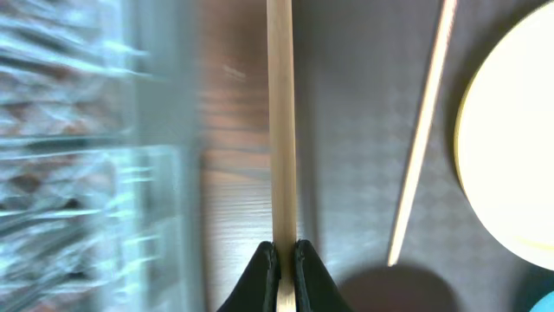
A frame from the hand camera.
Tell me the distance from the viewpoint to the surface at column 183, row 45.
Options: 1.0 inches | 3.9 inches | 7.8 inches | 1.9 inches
7.8 inches

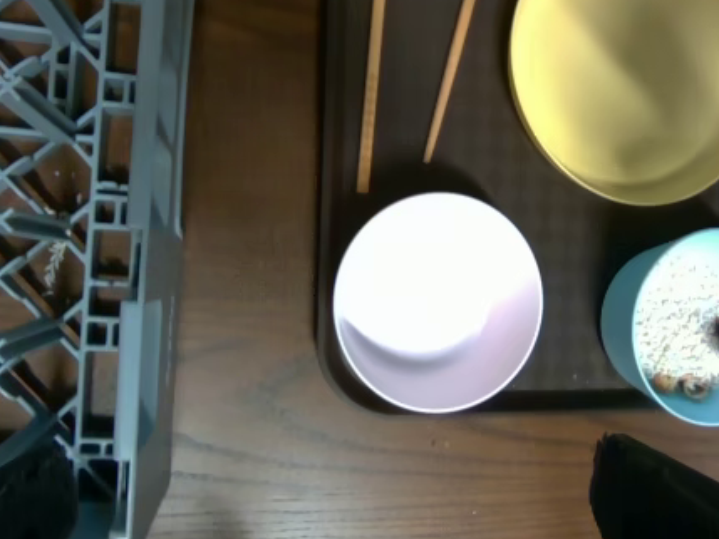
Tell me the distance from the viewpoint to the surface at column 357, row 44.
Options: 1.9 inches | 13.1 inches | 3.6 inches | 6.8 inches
13.1 inches

